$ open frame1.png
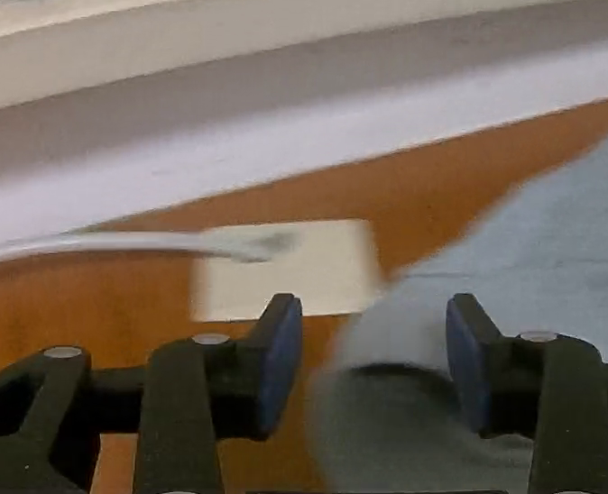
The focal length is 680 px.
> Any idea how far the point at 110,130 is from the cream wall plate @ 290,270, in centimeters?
In the real scene, the point at 110,130 and the cream wall plate @ 290,270 are separated by 10 centimeters, point to point.
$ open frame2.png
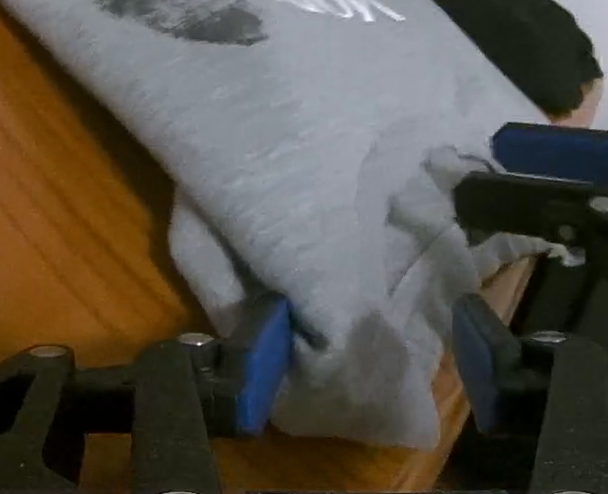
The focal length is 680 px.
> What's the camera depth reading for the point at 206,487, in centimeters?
The camera is separated from the point at 206,487 by 7 centimeters.
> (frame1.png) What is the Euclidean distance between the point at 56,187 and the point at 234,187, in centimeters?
In the real scene, the point at 56,187 and the point at 234,187 are separated by 8 centimeters, point to point.
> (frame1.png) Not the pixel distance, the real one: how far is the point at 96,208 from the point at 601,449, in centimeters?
The distance of the point at 96,208 from the point at 601,449 is about 26 centimeters.
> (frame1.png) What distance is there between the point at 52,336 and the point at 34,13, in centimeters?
distance from the point at 52,336 to the point at 34,13 is roughly 12 centimeters
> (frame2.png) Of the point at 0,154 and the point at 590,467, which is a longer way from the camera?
Between the point at 0,154 and the point at 590,467, the more distant from the lens is the point at 0,154.
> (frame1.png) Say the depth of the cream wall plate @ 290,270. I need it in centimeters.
Relative to the camera, the cream wall plate @ 290,270 sits at a depth of 27 centimeters.
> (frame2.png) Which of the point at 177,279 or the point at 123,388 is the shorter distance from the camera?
In the depth comparison of the point at 177,279 and the point at 123,388, the closer one is the point at 123,388.
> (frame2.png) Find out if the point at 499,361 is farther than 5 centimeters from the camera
Yes.
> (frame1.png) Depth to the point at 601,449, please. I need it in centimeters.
From where the picture was taken, the point at 601,449 is about 7 centimeters away.
